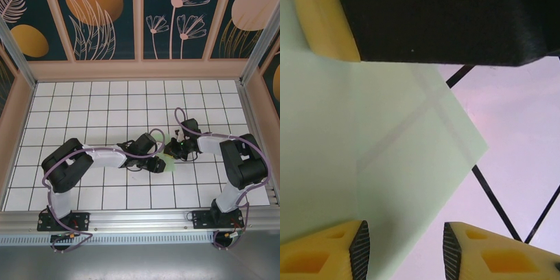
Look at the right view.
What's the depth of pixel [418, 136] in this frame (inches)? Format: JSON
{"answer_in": 4.5}

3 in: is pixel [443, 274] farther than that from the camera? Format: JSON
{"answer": true}

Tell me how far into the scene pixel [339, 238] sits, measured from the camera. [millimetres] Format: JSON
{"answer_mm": 77}

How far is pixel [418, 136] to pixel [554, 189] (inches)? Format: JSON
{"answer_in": 4.2}

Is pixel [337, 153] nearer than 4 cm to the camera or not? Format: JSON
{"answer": false}

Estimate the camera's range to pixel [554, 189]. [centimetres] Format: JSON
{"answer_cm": 17.3}

